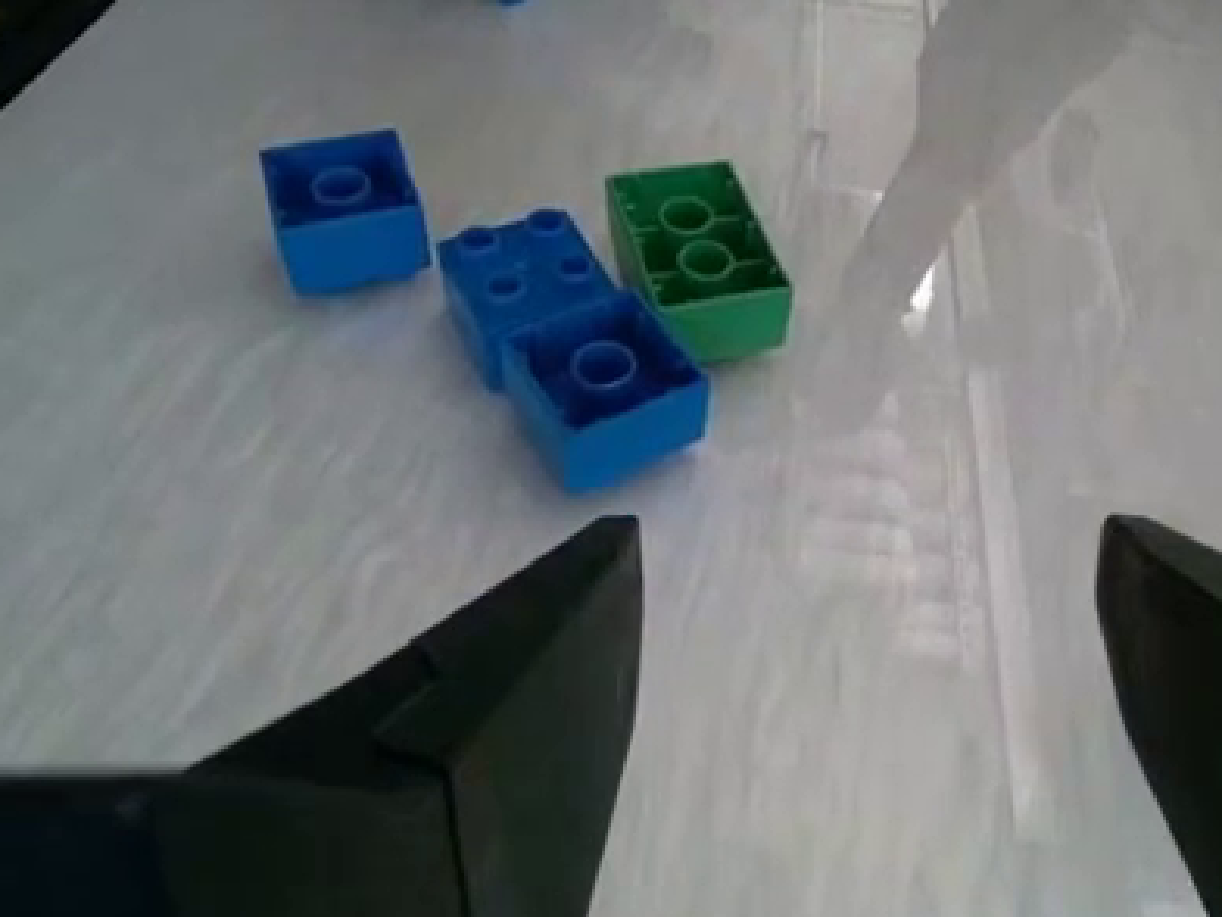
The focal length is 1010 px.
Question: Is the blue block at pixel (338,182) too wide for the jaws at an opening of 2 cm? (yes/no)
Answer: yes

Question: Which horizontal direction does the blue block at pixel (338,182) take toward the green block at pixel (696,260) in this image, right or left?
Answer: right

